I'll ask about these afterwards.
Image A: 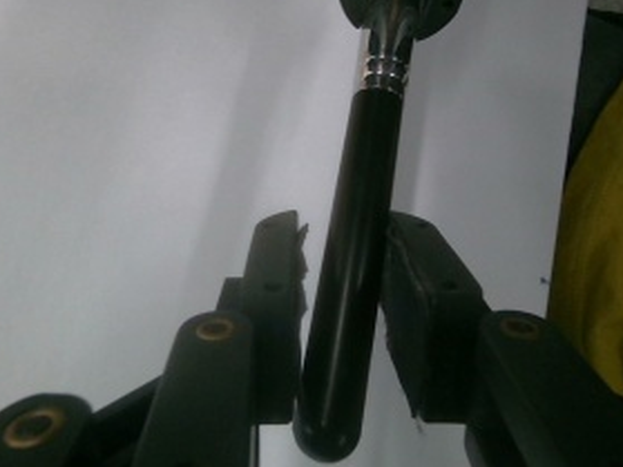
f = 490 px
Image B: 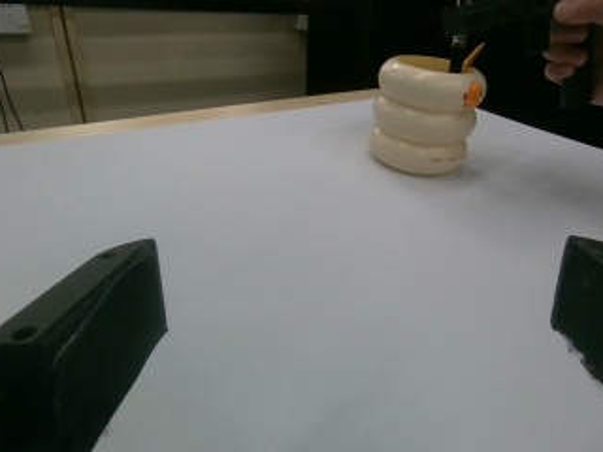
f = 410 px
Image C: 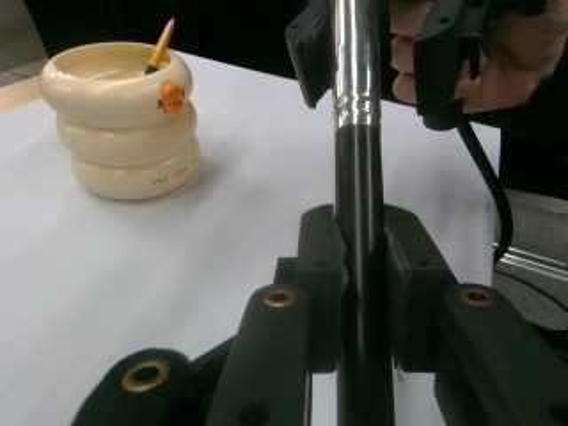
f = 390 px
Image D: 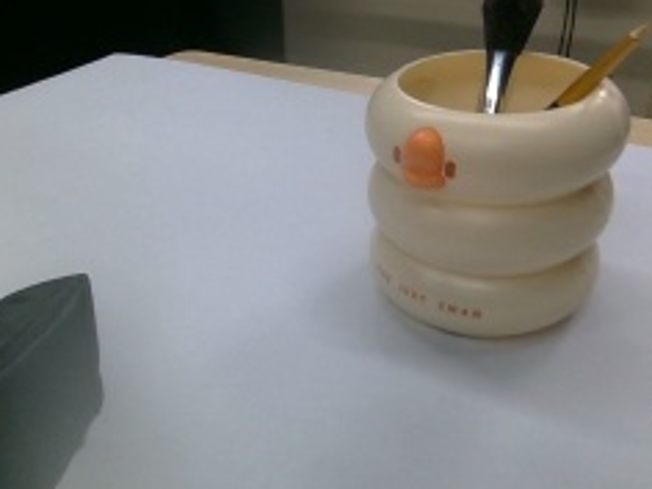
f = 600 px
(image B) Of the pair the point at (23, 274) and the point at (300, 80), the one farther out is the point at (300, 80).
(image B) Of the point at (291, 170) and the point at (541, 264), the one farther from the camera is the point at (291, 170).
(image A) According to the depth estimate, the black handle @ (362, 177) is 93 millimeters from the camera.
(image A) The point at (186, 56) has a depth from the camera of 180 millimeters.
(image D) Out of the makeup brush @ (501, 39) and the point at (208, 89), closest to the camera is the makeup brush @ (501, 39).
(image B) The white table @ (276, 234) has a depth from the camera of 296 millimeters.
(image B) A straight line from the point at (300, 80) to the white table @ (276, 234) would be 1742 millimeters long.
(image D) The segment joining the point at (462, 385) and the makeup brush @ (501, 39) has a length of 145 millimeters.
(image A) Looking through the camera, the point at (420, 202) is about 173 millimeters away.
